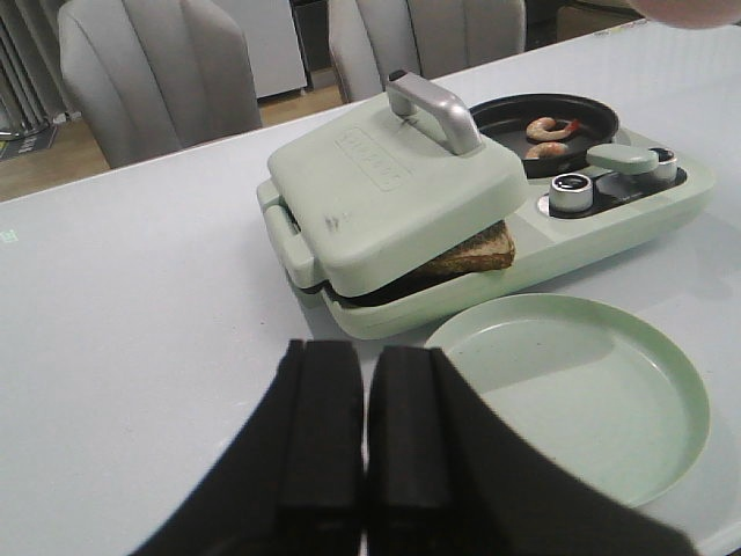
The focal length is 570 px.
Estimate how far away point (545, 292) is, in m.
0.479
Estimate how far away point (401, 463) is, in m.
0.083
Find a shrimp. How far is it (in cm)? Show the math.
Location: (538, 130)
Edge pixels: (526, 129), (577, 129)
Span in the image = 577 - 526 = 51 px
Actual span ≈ 5.1 cm
Distance from the camera = focal length * actual span / span in the image = 570 * 5.1 / 51 = 57.0 cm
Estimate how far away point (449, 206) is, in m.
0.395
